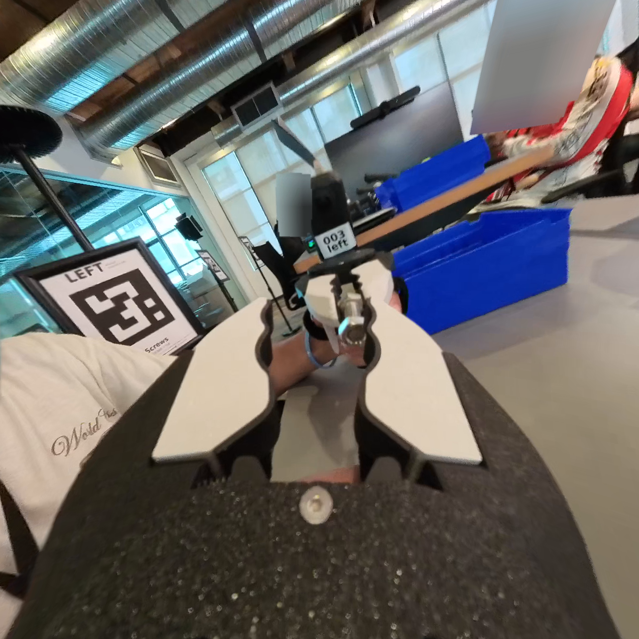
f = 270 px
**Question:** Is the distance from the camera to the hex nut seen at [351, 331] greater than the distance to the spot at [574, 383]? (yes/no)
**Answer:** no

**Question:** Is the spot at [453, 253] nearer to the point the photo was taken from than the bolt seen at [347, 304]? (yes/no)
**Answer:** no

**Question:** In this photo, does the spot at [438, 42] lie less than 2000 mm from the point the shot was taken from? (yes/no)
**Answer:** no

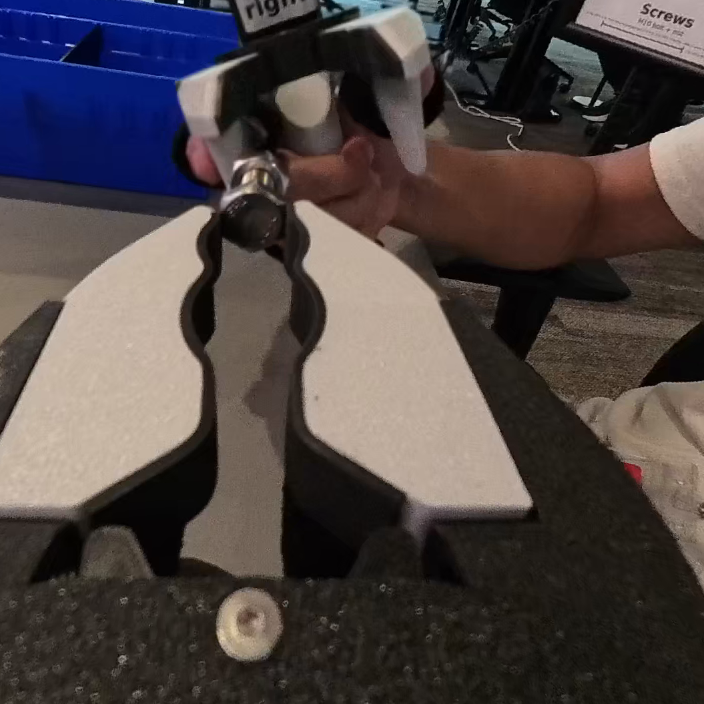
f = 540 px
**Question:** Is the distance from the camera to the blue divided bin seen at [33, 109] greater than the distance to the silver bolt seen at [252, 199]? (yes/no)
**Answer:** yes

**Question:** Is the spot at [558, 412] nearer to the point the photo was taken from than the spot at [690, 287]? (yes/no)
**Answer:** yes

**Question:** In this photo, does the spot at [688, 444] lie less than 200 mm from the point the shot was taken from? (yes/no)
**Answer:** no

